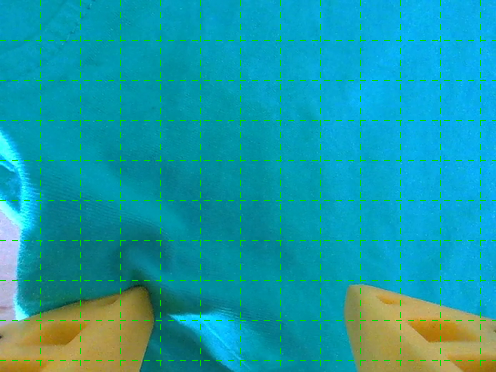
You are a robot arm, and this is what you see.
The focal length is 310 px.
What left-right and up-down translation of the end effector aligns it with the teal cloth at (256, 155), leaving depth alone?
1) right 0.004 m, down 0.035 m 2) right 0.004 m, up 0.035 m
2)
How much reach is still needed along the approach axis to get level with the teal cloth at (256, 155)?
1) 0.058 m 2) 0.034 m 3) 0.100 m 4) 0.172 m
2)
